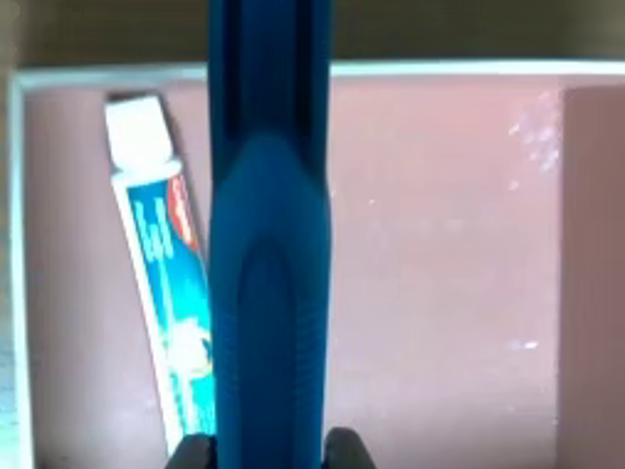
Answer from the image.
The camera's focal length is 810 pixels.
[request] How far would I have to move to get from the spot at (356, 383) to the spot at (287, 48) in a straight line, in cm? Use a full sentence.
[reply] The actual distance between the spot at (356, 383) and the spot at (287, 48) is close to 23.4 centimetres.
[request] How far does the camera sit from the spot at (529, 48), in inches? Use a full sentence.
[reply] The z-distance from the camera to the spot at (529, 48) is 11.4 inches.
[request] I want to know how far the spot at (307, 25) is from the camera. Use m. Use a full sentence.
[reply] The spot at (307, 25) lies at roughly 0.060 metres from the camera.
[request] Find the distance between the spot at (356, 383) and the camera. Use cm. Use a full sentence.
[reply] The spot at (356, 383) has a depth from the camera of 28.4 centimetres.
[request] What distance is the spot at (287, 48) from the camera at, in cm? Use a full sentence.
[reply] The camera sees the spot at (287, 48) at a depth of 6.0 centimetres.
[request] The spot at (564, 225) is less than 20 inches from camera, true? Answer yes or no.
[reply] Yes.
